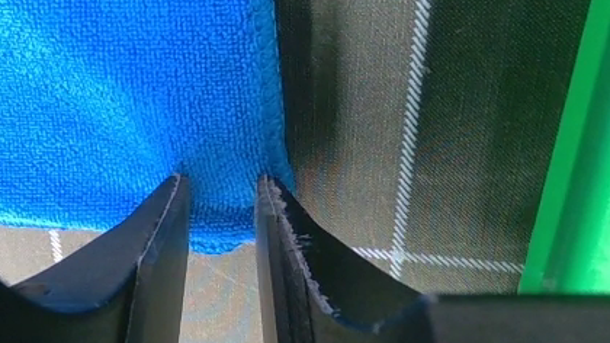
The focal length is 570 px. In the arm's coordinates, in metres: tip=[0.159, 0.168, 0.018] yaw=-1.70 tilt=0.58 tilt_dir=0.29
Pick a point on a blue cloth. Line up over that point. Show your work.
Blue cloth: pixel (21, 16)
Going straight down, the gripper lands at: (221, 193)
Error right in the picture ≈ -0.050 m
Error up in the picture ≈ 0.045 m
Picture right, in the arm's axes = (cos(yaw), sin(yaw)) = (cos(-1.70), sin(-1.70)) = (-0.129, -0.992)
Picture up, in the arm's axes = (-sin(yaw), cos(yaw)) = (0.992, -0.129)
Move = error right × picture right + error up × picture up = -0.050 × (-0.129, -0.992) + 0.045 × (0.992, -0.129) = (0.051, 0.044) m
Target = tip + move = (0.159, 0.168) + (0.051, 0.044) = (0.210, 0.212) m
Length of the move = √(0.051² + 0.044²) = 0.067 m
Lined up already (within 0.02 m)? 0.067 ≥ 0.02, so no
